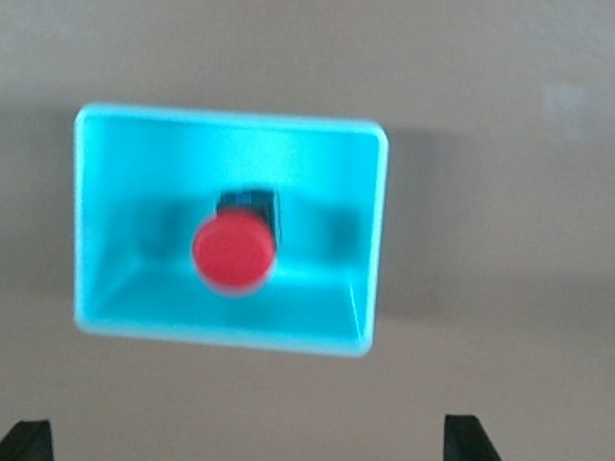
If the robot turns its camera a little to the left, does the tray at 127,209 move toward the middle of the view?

yes

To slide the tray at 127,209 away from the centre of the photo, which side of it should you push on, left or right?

right

